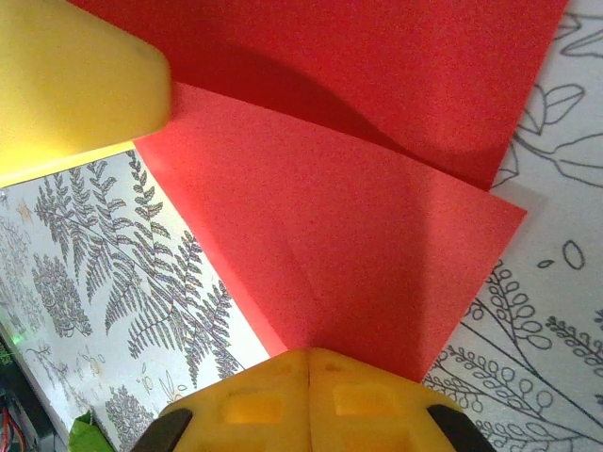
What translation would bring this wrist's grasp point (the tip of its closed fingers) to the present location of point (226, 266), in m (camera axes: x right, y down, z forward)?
(-0.023, -0.024, 0.008)

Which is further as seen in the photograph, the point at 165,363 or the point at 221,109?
the point at 165,363

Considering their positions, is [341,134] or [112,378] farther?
[112,378]

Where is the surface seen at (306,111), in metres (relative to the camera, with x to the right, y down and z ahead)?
(0.000, -0.023, 0.075)

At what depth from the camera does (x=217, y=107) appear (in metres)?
0.087

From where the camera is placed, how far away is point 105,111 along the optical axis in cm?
6.3

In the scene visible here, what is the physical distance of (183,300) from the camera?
12.6 cm

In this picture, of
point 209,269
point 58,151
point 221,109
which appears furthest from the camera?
point 209,269

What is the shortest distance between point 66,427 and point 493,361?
301 millimetres

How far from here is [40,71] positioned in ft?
0.181

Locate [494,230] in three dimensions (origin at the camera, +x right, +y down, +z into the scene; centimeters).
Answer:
(3.2, 0.1, 6.1)

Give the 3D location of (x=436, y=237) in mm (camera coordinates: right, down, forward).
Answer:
(24, 2, 66)

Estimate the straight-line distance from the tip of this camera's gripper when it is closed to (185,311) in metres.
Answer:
0.054

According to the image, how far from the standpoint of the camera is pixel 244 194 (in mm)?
88

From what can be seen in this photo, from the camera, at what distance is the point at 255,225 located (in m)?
0.089

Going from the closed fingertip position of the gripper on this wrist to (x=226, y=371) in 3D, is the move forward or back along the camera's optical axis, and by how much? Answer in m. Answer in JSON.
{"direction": "forward", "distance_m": 0.026}

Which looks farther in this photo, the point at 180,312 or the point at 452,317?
the point at 180,312

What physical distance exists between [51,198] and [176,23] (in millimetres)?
135

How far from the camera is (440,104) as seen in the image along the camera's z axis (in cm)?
6.1

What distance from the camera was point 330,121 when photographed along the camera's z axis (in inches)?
2.85

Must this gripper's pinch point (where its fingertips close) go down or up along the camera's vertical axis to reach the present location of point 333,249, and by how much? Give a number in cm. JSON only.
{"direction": "up", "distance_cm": 3.1}

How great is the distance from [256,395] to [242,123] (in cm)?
5.8

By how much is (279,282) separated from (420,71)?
0.180 ft

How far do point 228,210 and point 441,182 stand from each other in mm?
52

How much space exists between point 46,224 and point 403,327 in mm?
198

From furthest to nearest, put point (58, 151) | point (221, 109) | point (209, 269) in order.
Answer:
point (209, 269) > point (221, 109) > point (58, 151)

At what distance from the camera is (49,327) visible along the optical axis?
0.750 ft
